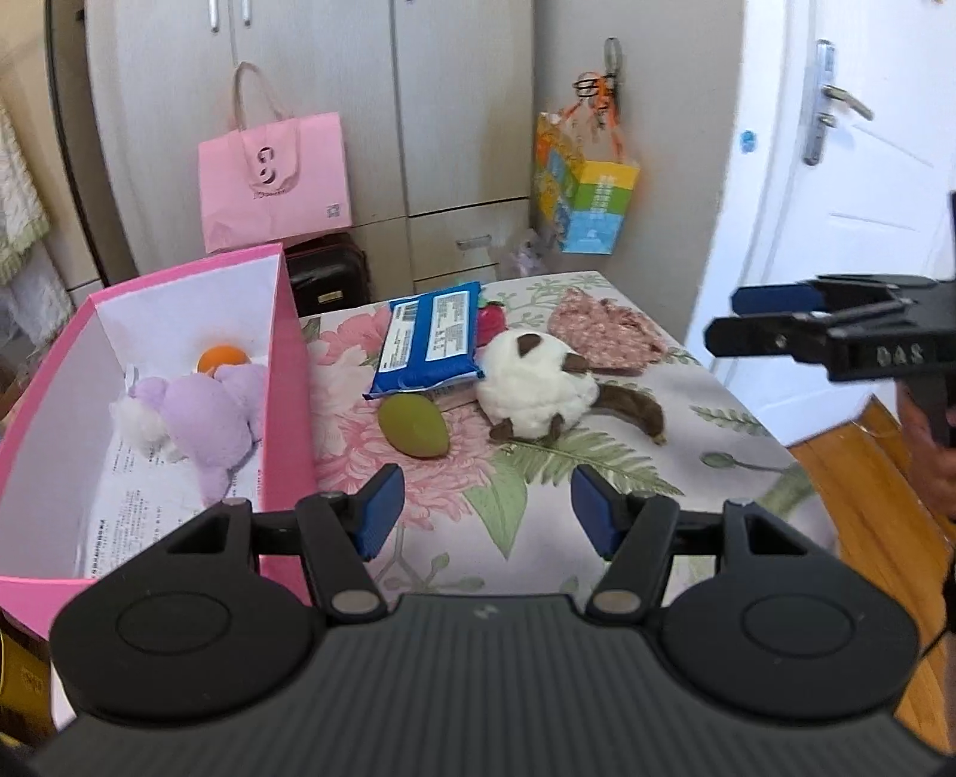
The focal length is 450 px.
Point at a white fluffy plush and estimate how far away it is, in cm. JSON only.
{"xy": [526, 389], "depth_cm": 29.0}
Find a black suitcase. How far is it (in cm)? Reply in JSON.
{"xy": [327, 268], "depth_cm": 85.4}
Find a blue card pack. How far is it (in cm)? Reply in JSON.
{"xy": [433, 330], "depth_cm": 35.4}
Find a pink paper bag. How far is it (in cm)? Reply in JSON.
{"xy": [270, 181], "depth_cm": 77.7}
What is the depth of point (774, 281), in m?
0.671
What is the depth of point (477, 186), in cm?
110.3
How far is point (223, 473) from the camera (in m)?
0.273
